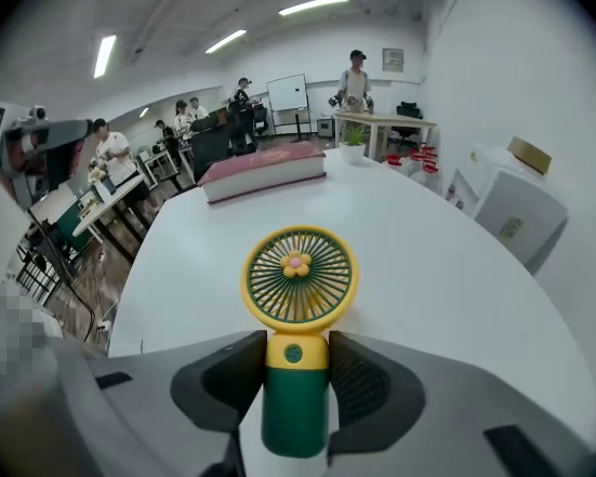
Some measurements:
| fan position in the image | [298, 281] |
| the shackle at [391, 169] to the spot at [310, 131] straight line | can't see any shackle |
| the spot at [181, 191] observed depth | 56 inches |
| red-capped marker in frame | no |
